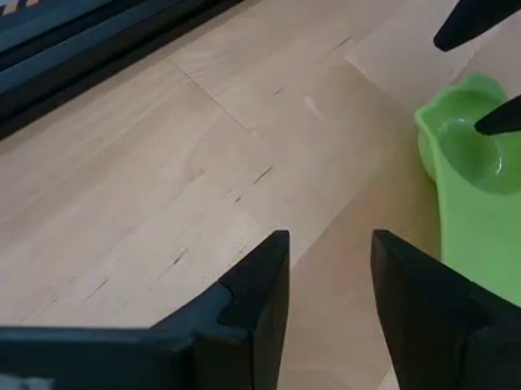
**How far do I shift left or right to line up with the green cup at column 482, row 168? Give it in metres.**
right by 0.073 m

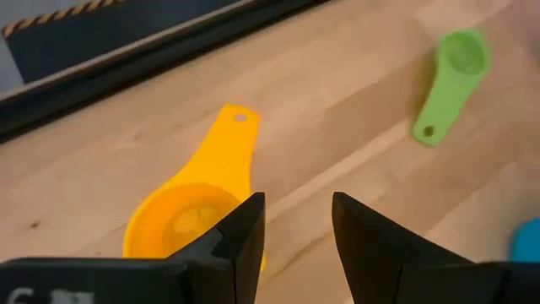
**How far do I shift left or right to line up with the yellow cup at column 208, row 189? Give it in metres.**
left by 0.050 m

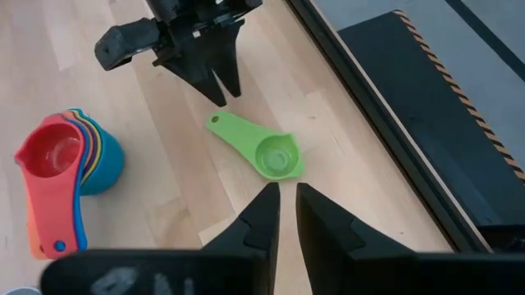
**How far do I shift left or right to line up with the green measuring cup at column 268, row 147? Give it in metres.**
left by 0.004 m

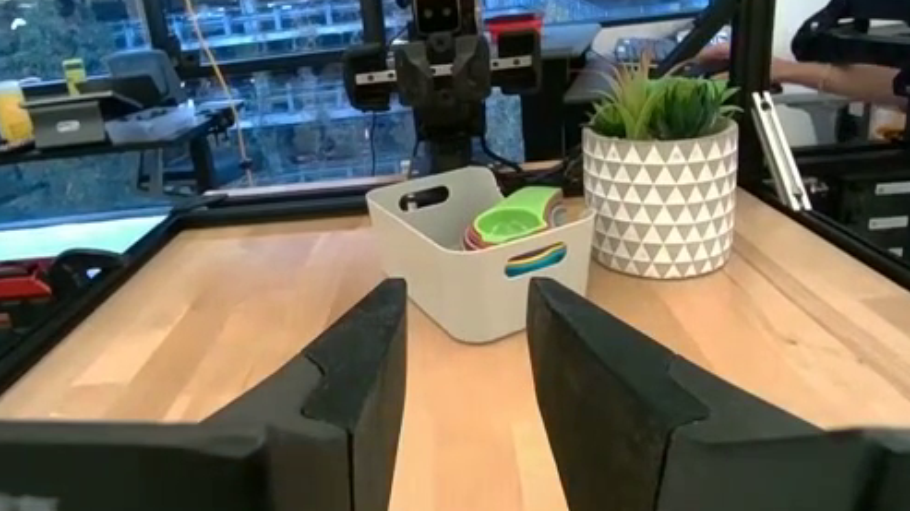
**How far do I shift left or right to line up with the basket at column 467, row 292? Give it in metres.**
right by 0.032 m

